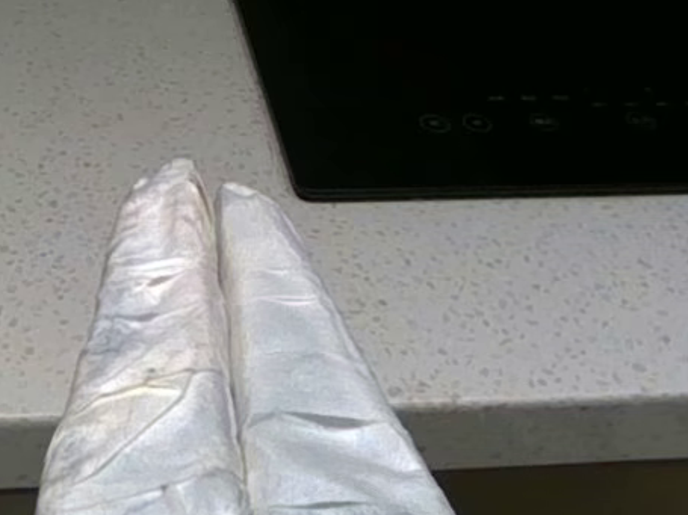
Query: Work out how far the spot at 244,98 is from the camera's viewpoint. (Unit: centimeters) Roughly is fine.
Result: 46cm
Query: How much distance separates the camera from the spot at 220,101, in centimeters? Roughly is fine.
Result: 45cm
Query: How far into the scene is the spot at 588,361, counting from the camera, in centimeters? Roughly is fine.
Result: 37cm
